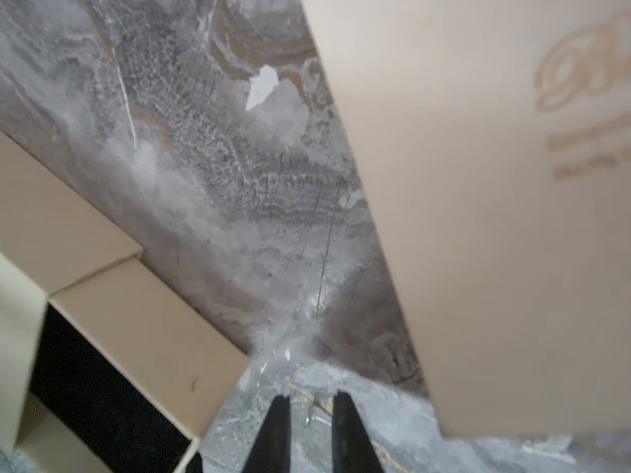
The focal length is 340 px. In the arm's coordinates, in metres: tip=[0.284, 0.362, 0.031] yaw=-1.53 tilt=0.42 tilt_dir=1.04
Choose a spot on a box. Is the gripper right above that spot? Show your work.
Box: pixel (23, 304)
Spot straight below the gripper: (335, 376)
Gap right in the image ≈ -0.081 m
Gap up in the image ≈ 0.026 m
Image right, in the arm's axes = (cos(yaw), sin(yaw)) = (cos(-1.53), sin(-1.53)) = (0.041, -0.999)
Image up, in the arm's axes = (-sin(yaw), cos(yaw)) = (0.999, 0.041)
Move = gap right × image right + gap up × image up = -0.081 × (0.041, -0.999) + 0.026 × (0.999, 0.041) = (0.023, 0.082) m
Goal = tip + move = (0.284, 0.362) + (0.023, 0.082) = (0.307, 0.444) m
Distance to move = √(0.023² + 0.082²) = 0.085 m
Lined up (within 0.02 m)? 0.085 ≥ 0.02, so no
